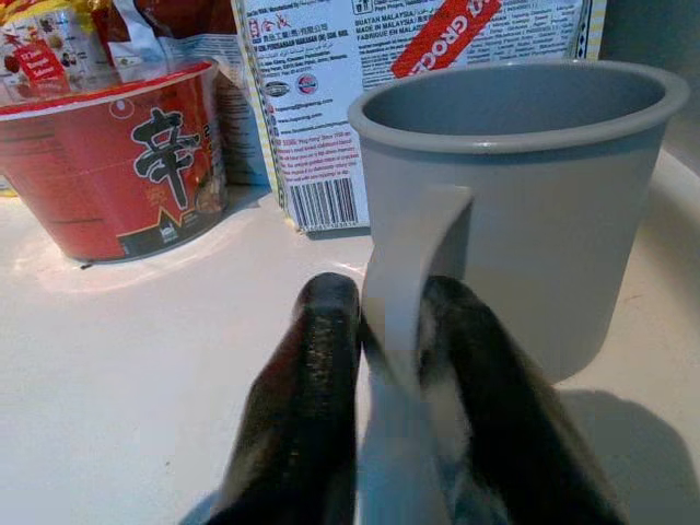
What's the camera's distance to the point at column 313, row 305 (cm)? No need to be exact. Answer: 8 centimeters.
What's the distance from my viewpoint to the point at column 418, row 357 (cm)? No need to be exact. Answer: 8 centimeters.
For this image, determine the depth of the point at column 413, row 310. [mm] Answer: 86 millimeters.
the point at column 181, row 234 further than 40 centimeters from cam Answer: No.
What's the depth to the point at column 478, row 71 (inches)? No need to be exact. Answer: 6 inches.
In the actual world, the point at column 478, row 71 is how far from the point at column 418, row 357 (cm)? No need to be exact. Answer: 11 centimeters.
